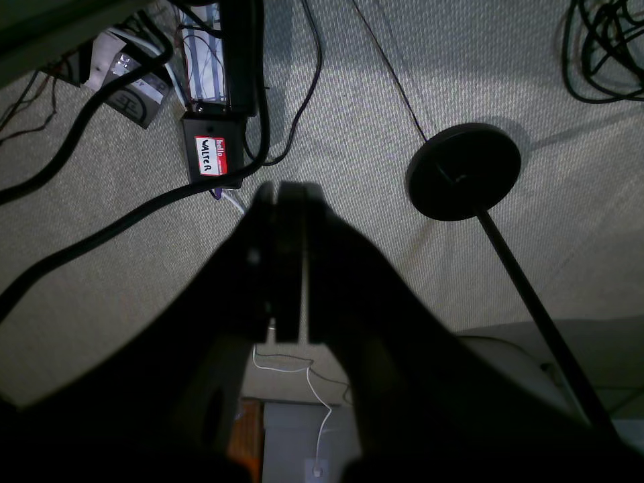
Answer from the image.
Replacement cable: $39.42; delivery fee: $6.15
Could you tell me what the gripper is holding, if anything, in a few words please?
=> Nothing that can be seen
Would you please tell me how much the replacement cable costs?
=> The replacement cable costs $39.42.
Along the viewing direction, how far away is the labelled box seen at (211, 156) in cm?
=> 55.5
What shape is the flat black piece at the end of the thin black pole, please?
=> It is a round disc.
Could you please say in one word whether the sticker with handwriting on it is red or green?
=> Red
